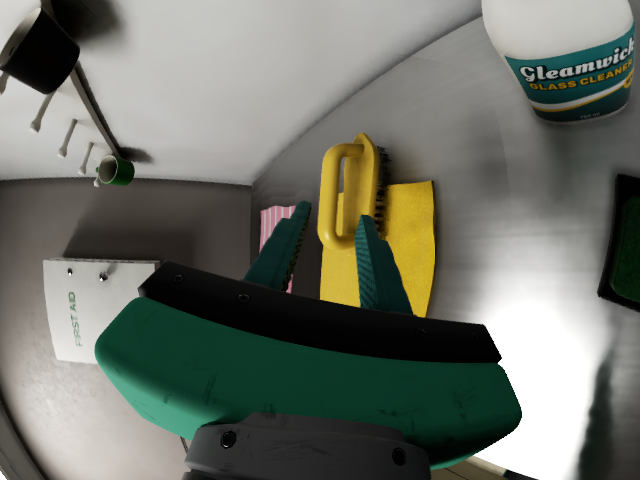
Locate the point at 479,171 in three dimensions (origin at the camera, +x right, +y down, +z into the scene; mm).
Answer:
(155, -67, 196)

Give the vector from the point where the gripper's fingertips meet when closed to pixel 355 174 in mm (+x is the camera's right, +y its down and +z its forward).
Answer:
(34, -68, 96)

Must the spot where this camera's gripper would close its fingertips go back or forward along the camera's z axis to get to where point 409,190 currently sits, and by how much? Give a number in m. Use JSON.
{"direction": "forward", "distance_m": 0.062}

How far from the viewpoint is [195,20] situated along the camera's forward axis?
184mm

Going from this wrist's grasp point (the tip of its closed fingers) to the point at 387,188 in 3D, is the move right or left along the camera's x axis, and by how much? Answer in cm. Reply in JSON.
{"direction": "right", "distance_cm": 7.4}

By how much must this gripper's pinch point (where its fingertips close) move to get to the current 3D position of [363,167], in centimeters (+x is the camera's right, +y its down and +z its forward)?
(4.2, -7.3, 8.2)

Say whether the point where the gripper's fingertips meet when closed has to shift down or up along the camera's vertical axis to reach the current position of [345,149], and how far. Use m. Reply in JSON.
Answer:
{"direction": "up", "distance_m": 0.091}

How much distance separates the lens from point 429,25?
19.9cm

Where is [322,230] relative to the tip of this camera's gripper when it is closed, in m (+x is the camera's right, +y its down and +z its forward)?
(-0.009, 0.005, 0.070)

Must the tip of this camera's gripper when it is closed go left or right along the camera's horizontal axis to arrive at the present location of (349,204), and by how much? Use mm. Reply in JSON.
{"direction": "right", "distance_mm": 27}

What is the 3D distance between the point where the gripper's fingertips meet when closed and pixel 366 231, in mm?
44

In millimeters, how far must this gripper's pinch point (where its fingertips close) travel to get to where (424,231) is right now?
111

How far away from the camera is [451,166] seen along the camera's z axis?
8.83 inches

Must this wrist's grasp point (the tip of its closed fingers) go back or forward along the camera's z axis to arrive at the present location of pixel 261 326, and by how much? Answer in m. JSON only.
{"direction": "back", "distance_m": 0.144}

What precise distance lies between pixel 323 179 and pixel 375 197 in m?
0.065

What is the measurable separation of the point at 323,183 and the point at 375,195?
6.3 cm

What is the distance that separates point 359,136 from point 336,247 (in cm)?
14.8

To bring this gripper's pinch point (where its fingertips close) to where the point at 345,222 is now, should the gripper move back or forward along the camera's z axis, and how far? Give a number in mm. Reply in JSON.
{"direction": "forward", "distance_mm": 112}

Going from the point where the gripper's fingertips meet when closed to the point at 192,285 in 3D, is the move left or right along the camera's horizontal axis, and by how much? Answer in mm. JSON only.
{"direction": "left", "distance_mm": 53}

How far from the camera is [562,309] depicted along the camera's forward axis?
0.122 m
